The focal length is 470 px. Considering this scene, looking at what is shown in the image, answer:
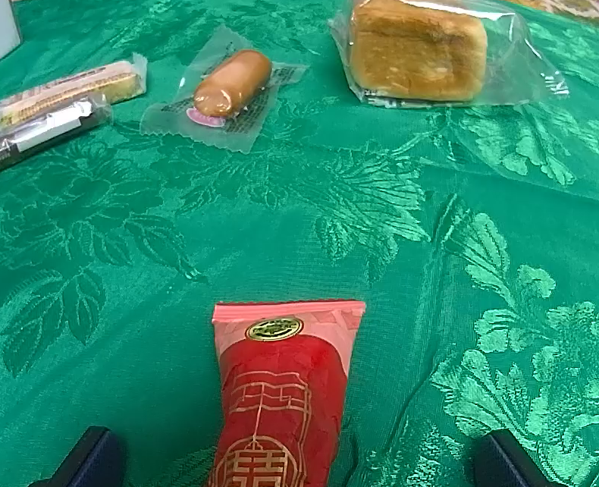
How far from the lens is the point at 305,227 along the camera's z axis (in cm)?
16.7

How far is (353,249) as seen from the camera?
160 mm

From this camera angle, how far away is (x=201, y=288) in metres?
0.148

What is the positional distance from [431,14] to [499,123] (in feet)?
0.215

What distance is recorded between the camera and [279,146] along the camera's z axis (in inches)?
8.01

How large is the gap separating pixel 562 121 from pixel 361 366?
7.88 inches

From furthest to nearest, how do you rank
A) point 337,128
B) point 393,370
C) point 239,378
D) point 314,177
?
point 337,128 → point 314,177 → point 393,370 → point 239,378

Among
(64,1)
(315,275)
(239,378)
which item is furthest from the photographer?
(64,1)

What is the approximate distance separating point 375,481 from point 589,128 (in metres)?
0.235

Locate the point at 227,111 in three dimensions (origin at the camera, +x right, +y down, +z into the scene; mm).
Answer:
(-33, -62, 212)

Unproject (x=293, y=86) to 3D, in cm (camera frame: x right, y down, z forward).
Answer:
(-0.3, -8.5, 24.5)

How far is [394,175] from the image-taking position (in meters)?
0.189

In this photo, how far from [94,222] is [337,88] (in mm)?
143

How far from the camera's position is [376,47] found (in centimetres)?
21.4

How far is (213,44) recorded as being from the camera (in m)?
0.289

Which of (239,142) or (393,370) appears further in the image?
(239,142)

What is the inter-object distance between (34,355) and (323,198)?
0.384ft

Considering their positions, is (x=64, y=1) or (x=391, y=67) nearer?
(x=391, y=67)

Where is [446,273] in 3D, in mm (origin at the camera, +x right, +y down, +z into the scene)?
(49, 9, 152)

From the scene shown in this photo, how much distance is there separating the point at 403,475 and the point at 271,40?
275 mm

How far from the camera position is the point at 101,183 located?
0.189m

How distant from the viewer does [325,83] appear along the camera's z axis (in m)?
0.248

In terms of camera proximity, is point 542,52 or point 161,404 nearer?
point 161,404
